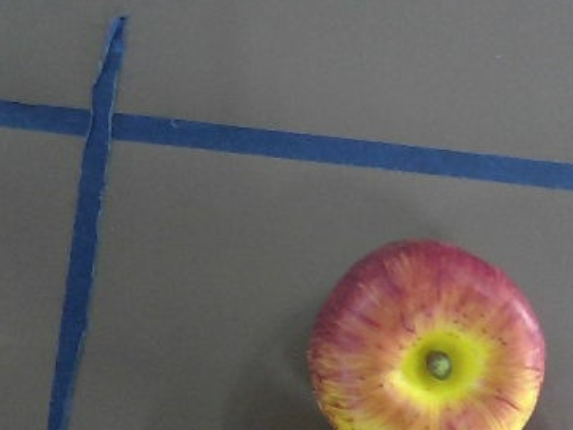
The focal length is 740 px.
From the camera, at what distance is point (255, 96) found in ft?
0.89

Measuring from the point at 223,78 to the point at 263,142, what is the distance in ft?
0.09

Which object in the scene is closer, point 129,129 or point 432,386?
point 432,386

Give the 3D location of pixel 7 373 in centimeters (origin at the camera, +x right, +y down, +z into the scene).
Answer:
(-10.0, 5.7, 27.0)

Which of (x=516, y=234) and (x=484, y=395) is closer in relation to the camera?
(x=484, y=395)

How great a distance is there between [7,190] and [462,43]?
0.17 meters

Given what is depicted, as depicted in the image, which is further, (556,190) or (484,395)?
(556,190)

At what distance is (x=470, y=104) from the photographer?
26.7 cm

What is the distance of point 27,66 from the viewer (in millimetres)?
277

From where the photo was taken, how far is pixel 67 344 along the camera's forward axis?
26.9 centimetres

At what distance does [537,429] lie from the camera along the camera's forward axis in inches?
10.13

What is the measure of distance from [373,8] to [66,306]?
15.4 centimetres

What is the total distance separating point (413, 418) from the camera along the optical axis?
20.5cm

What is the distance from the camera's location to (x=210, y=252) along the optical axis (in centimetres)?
26.8

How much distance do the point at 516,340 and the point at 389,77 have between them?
0.11 metres

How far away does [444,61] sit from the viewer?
0.27m

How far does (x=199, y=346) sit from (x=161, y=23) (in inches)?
4.63

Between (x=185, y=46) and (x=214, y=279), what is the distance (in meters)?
0.09

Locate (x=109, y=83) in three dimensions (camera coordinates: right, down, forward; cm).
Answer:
(-6.4, -4.7, 27.5)

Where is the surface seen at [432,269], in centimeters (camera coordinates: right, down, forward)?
(4.1, 1.6, 20.7)

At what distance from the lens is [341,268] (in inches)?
10.43
